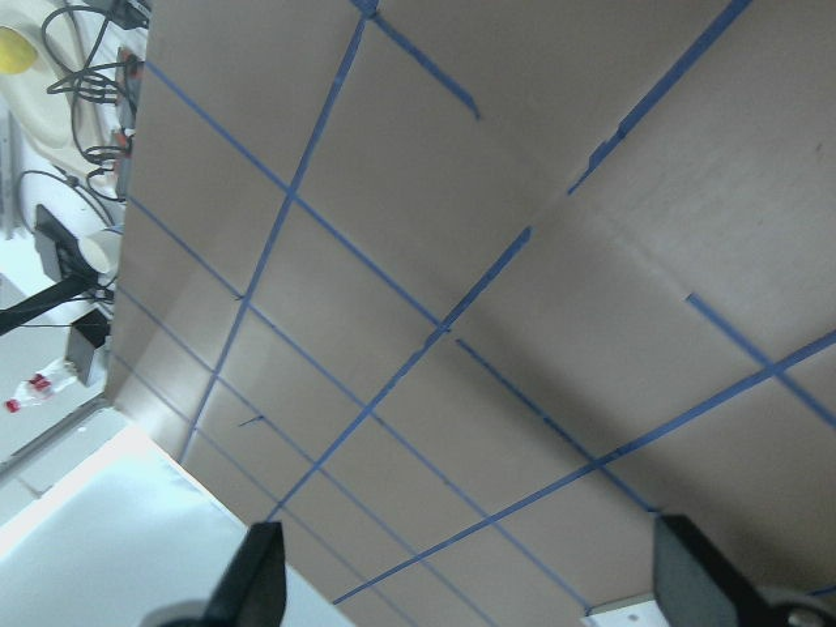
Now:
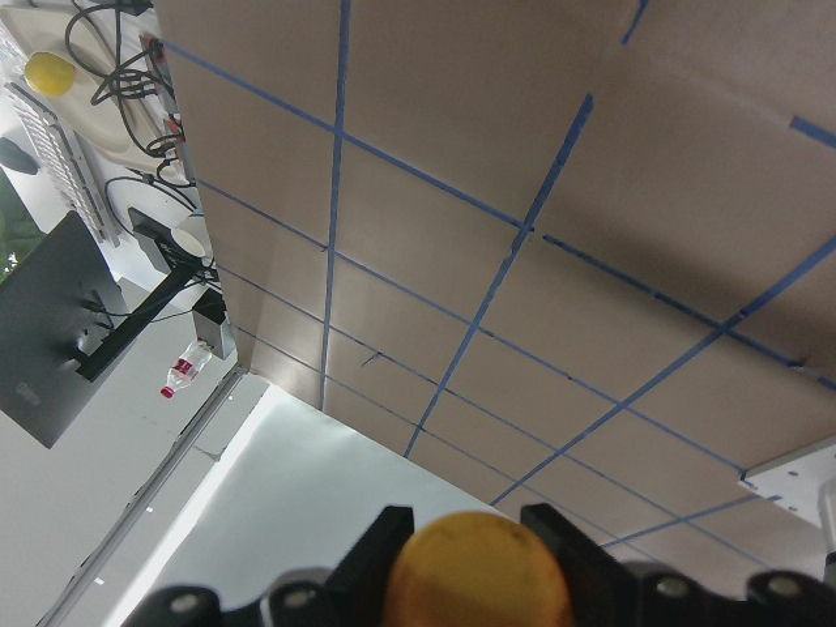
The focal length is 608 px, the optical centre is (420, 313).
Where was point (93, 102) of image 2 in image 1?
[47, 92]
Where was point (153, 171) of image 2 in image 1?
[81, 176]
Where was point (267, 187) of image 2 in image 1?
[200, 224]
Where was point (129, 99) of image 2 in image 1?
[84, 101]
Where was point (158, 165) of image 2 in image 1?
[89, 171]
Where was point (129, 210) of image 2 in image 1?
[38, 207]
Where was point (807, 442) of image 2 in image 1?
[647, 589]
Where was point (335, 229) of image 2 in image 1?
[256, 281]
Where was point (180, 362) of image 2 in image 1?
[38, 377]
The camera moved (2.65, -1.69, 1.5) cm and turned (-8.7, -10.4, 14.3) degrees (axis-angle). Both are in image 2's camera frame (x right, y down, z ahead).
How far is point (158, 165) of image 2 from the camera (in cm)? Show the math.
In image 1: (89, 171)
Lens distortion: small
With the camera's turn undone = (89, 171) rotated by (8.7, 10.4, -14.3) degrees = (177, 157)
Parallax in x = 177 - 158 = 19 px
Pixels from centre = 177 - 420 = -243 px
Depth = (focal length × move right - pixels from centre × move ahead) / parallax = (608 × 2.65 - (-243) × 1.5) / 19 = (1611.2 - (-364.5)) / 19 = 1975.7 / 19 = 104.0 cm
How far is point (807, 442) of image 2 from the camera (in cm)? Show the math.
In image 1: (647, 589)
Lens distortion: small
With the camera's turn undone = (647, 589) rotated by (8.7, 10.4, -14.3) degrees = (822, 426)
Parallax in y = 426 - 442 = -16 px
Pixels from centre = 426 - 313 = 113 px
Depth = (focal length × move down - pixels from centre × move ahead) / parallax = (608 × (-1.69) - 113 × 1.5) / (-16) = (-1027.52 - 169.5) / (-16) = -1197.02 / (-16) = 74.8 cm
